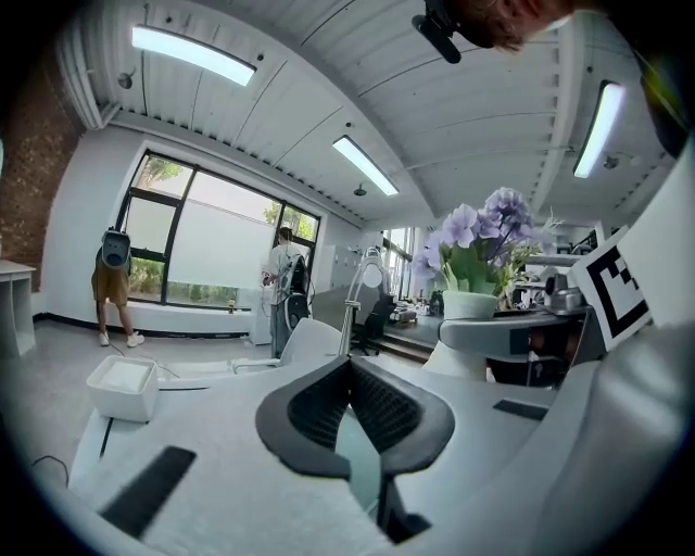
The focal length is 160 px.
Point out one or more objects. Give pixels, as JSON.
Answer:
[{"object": "flower", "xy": [478, 234]}]

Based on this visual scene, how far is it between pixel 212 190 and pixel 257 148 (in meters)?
1.01

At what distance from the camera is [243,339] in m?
2.25

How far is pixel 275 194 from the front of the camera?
2.76 m

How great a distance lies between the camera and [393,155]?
1.65m

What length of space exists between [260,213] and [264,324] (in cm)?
195.3

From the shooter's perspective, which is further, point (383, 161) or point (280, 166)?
point (280, 166)

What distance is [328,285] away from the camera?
10.302 feet

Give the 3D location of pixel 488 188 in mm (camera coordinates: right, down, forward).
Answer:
(2211, -1389, 1938)

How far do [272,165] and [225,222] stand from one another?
4.012 feet

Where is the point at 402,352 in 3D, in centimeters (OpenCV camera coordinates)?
(92.6, 131.4, 258.3)

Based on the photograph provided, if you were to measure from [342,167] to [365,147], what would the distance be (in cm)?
57.1

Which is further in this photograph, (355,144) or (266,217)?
(266,217)

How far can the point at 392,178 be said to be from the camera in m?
2.36

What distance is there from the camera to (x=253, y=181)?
2322 millimetres

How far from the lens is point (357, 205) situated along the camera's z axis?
3503 millimetres

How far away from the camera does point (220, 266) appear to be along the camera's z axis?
2.27 metres

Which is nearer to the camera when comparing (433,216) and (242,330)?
(242,330)
